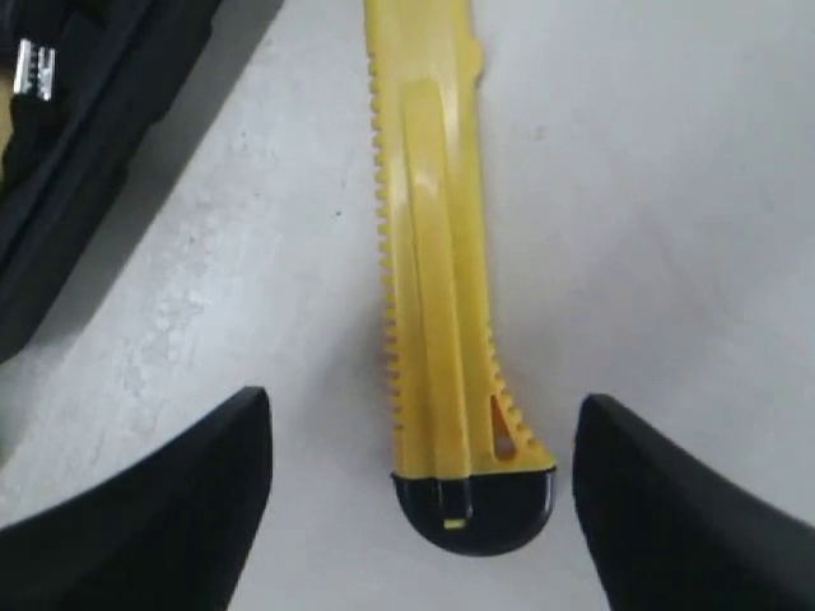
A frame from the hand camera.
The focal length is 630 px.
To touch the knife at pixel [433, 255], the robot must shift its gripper 0 cm right, 3 cm up and 3 cm forward.
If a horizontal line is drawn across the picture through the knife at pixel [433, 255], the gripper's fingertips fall below it.
